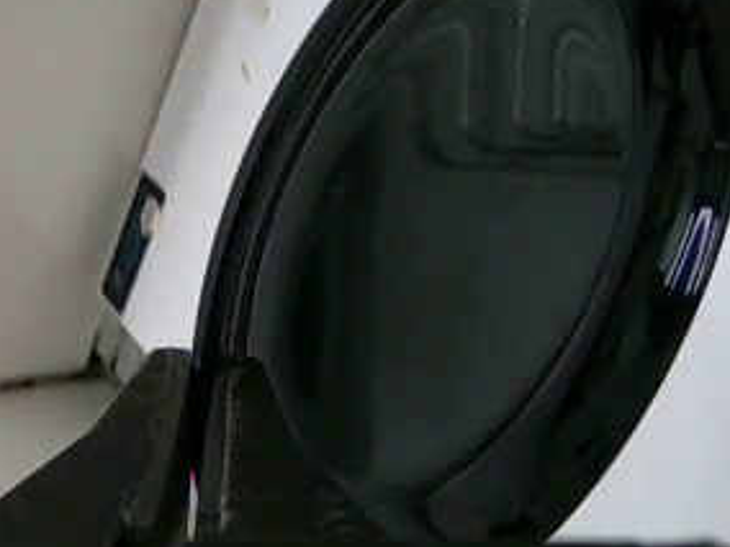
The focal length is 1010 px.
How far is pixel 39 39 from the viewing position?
61.4cm

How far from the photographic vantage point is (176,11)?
0.673 m

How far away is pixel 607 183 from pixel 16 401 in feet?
2.223

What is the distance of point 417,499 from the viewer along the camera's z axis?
0.639ft

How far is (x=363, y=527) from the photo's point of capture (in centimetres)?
8.4

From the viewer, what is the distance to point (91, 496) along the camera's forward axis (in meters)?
0.088

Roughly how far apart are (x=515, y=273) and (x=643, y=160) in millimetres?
34

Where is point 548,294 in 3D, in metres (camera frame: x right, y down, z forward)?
(0.034, 0.004, 0.198)

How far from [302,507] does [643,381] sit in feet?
0.471

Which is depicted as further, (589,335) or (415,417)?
(589,335)

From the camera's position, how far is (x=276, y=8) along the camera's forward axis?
2.031 ft

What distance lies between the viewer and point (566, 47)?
0.175 metres

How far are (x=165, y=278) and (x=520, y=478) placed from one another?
0.537 m

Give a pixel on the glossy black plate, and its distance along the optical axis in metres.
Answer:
(494,206), 0.181 metres

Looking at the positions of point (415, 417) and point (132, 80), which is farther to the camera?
point (132, 80)

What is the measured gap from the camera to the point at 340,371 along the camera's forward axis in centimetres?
17.3

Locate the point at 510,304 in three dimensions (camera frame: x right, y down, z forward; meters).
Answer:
(0.027, 0.006, 0.193)

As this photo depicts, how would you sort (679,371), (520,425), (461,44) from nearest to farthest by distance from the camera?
(461,44)
(520,425)
(679,371)
